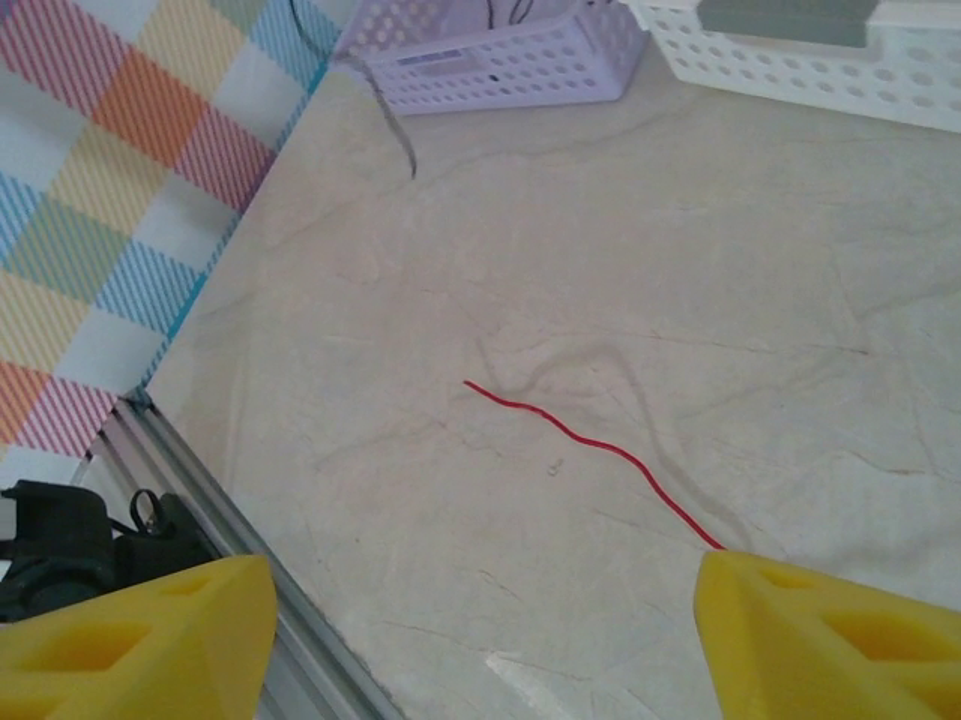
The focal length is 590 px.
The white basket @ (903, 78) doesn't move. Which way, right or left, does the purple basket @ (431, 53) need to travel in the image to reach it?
right

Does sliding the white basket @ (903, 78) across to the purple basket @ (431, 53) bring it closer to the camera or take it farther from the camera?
farther

